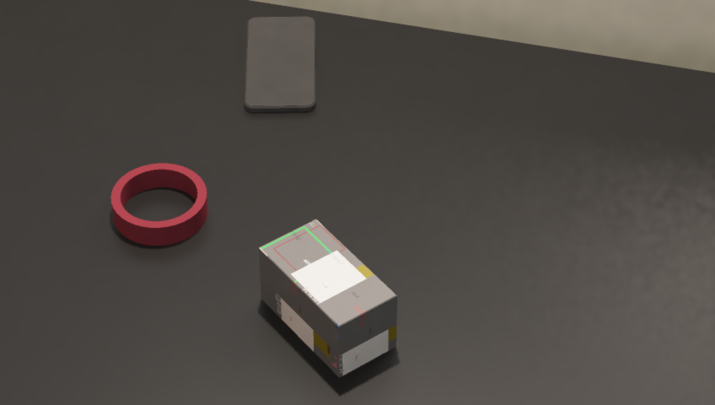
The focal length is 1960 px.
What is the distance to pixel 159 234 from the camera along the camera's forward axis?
1901mm

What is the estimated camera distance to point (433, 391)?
1.771 metres

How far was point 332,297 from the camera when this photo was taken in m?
1.764

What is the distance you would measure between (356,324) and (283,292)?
3.55 inches

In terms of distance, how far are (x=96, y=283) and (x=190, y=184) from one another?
15.0 cm

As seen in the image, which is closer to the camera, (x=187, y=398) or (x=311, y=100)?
(x=187, y=398)

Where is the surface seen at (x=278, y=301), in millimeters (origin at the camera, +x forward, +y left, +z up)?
(1826, 73, -92)

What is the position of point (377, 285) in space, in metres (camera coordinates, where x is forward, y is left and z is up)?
(1.775, -0.018, -0.075)

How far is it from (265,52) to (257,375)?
0.462m

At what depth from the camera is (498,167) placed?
6.544ft

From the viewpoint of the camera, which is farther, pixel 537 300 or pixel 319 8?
pixel 319 8

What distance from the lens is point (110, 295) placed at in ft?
6.107

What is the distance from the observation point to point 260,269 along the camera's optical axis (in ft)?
6.005

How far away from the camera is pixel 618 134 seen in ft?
6.666

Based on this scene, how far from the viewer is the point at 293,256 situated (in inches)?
70.96

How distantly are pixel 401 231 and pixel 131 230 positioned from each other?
26.3cm

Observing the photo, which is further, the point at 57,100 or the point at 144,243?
the point at 57,100
